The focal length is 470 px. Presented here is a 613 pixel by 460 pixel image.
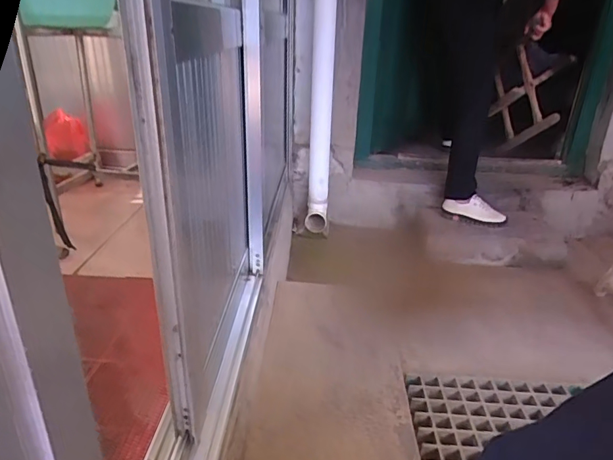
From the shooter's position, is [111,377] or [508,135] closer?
[111,377]

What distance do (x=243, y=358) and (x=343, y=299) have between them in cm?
44.7

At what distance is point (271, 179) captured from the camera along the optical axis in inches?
66.56

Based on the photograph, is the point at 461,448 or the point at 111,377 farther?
the point at 461,448

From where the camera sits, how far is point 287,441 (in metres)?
0.779

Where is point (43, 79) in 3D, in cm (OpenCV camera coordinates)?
(-96.4, -55.1, 171.8)

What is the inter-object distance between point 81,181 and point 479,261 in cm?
142.9

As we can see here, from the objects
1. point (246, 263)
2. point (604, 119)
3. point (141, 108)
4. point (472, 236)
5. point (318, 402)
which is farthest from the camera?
point (604, 119)

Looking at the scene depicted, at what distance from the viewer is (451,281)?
165.6cm

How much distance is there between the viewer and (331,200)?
5.972ft

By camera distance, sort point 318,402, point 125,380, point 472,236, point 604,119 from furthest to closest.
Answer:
1. point 604,119
2. point 472,236
3. point 318,402
4. point 125,380

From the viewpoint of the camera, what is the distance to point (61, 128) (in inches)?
64.55

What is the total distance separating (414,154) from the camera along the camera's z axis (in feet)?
6.168

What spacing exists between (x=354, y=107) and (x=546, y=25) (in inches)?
32.37

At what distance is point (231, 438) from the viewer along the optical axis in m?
0.707

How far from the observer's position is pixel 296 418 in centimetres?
82.5

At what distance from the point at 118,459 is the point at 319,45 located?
143.3 cm

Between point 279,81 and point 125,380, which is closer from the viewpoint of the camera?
point 125,380

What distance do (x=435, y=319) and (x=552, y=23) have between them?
1253 mm

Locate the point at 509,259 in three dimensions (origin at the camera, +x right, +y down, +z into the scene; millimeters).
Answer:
(688, 99, 1588)

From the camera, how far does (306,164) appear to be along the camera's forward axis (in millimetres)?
1837

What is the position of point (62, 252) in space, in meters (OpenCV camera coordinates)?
(-0.609, 0.057, 1.170)

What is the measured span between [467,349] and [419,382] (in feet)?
0.844
